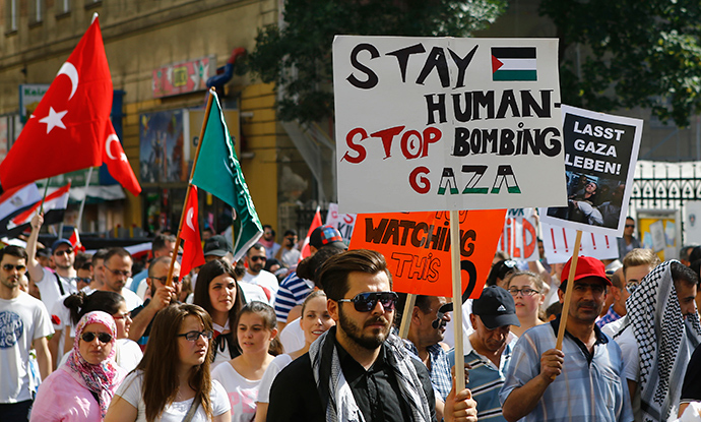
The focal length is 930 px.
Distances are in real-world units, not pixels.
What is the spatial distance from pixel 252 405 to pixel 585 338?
1.91 m

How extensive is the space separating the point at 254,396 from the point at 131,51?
24.8 metres

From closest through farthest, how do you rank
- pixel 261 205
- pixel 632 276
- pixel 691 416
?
pixel 691 416
pixel 632 276
pixel 261 205

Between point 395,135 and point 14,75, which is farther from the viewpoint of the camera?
point 14,75

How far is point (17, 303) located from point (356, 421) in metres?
4.70

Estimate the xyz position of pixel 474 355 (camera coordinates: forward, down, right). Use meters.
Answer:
(5.03, 0.78, 0.67)

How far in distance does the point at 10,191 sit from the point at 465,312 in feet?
26.2

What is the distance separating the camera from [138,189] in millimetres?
9031

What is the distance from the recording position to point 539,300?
6.64 m

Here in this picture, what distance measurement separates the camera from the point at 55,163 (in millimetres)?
8406

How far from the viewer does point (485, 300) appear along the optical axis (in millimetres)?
5035

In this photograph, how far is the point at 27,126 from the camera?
27.6 feet

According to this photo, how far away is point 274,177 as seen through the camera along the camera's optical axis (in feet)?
75.8

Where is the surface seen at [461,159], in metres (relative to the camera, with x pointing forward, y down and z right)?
(3.96, -0.22, 0.47)

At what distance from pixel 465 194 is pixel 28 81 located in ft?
113

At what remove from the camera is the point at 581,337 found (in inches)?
188

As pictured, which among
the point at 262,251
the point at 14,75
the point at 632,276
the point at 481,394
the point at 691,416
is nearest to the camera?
the point at 691,416

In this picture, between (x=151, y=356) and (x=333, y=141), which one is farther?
(x=333, y=141)

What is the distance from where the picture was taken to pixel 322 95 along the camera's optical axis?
20016mm

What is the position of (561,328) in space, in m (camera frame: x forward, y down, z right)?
(4.58, 0.58, 1.04)

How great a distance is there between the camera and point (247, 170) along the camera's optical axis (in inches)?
945

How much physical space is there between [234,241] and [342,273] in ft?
15.8

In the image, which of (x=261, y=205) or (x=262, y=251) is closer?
(x=262, y=251)
